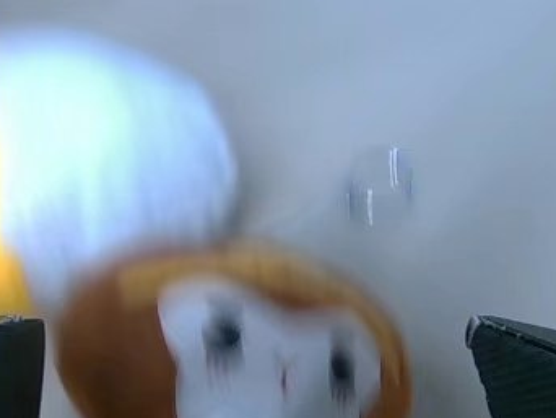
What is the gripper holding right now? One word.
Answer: Nothing
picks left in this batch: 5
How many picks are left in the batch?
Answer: 5 picks left
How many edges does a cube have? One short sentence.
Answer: A cube has 12 edges.
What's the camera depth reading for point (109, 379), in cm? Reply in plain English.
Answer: Approximately 11.4cm.
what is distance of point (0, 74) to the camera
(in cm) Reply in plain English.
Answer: 14.4cm, roughly.
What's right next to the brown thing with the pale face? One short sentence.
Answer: A rounded white object is next to it.
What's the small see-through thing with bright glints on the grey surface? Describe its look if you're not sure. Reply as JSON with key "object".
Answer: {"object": "small clear shiny item"}
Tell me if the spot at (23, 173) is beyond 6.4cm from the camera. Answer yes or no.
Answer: Yes
